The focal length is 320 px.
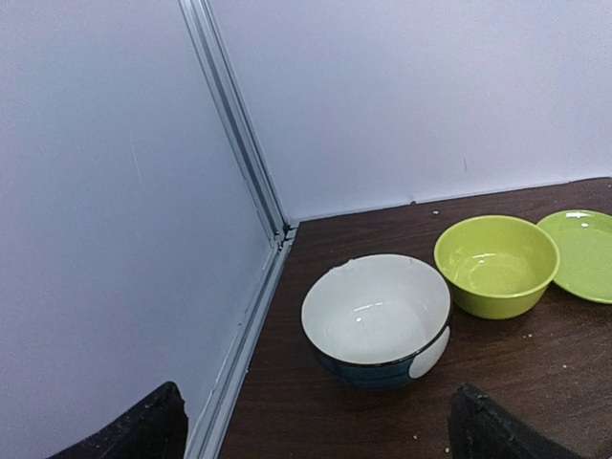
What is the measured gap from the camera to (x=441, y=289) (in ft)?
0.734

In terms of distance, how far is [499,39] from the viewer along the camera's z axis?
1.078ft

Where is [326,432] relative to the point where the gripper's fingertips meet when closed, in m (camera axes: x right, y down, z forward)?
(0.008, 0.092, 0.118)

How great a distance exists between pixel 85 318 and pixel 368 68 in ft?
1.400

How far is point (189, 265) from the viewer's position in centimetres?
32.5

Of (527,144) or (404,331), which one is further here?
(527,144)

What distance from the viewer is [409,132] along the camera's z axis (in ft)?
1.407

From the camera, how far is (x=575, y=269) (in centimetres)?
24.8

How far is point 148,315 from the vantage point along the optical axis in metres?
0.256

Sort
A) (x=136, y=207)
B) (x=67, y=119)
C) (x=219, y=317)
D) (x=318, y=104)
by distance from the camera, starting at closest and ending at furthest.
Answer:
(x=67, y=119) < (x=136, y=207) < (x=219, y=317) < (x=318, y=104)

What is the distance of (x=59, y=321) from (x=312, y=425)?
0.200 m

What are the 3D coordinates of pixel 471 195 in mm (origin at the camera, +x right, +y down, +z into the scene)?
(230, -64, 428)

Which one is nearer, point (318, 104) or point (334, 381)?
point (334, 381)

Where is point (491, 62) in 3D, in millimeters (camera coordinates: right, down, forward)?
(244, -242, 349)

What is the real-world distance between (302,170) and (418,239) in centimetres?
21.2

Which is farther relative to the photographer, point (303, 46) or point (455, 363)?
point (303, 46)

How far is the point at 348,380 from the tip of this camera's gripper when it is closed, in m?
0.118

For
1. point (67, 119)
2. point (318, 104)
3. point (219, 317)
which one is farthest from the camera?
point (318, 104)

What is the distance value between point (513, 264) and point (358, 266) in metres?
0.157

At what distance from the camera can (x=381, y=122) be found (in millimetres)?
429

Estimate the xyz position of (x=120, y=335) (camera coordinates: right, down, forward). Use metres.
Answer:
(-0.156, 0.078, 0.221)

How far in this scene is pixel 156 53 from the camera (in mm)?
292

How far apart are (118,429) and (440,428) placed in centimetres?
20.6

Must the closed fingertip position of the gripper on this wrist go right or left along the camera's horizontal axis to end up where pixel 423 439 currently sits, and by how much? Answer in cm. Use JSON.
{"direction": "right", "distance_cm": 7.5}

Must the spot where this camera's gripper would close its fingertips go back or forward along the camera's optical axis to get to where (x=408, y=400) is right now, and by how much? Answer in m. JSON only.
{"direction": "forward", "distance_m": 0.122}

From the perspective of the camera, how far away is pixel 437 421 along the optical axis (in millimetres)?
193

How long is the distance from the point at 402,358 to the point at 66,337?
226 millimetres
